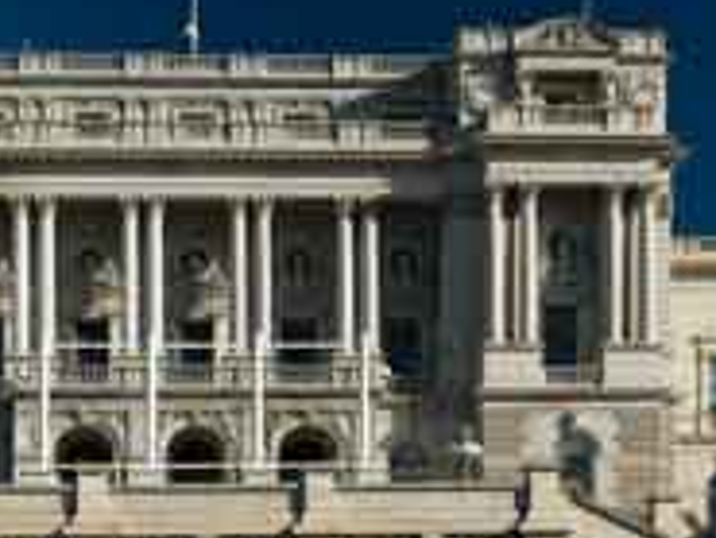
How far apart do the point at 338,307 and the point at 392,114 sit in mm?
5320

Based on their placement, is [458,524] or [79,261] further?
[79,261]

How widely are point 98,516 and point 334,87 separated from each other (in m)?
22.1

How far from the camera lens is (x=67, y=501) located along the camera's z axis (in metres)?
49.3

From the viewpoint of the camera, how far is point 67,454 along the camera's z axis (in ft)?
208

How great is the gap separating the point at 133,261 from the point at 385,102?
7.67 meters

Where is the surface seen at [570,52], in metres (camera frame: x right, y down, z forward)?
(5.03, -5.15, 67.09)

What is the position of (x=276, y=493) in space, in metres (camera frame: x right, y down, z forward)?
(-1.45, 3.97, 49.59)

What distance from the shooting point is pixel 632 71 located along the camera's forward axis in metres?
67.8

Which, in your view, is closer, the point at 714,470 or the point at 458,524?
the point at 458,524

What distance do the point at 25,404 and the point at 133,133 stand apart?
7383 millimetres

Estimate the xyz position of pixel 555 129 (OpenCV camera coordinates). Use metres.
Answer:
(4.55, -3.23, 65.49)

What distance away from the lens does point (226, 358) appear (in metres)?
64.7

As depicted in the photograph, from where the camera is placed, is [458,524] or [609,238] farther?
[609,238]

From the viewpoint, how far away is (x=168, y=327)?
67.5 metres

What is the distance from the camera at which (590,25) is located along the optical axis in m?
67.8

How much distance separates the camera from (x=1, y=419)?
64.2 m

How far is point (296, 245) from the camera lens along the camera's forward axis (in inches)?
2687

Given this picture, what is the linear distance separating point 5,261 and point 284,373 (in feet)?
24.5

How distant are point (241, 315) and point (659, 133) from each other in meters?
10.7

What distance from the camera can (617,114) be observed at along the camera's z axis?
6629 cm
